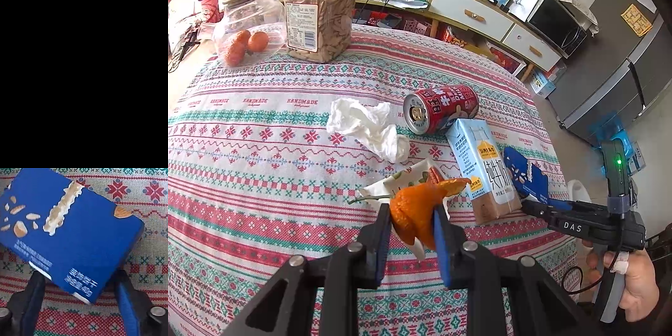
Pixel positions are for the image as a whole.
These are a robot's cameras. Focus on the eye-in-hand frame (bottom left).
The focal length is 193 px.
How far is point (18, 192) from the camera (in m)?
0.12
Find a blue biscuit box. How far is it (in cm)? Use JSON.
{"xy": [66, 231], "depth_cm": 11.0}
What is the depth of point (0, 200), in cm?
12.2
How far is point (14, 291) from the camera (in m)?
0.13
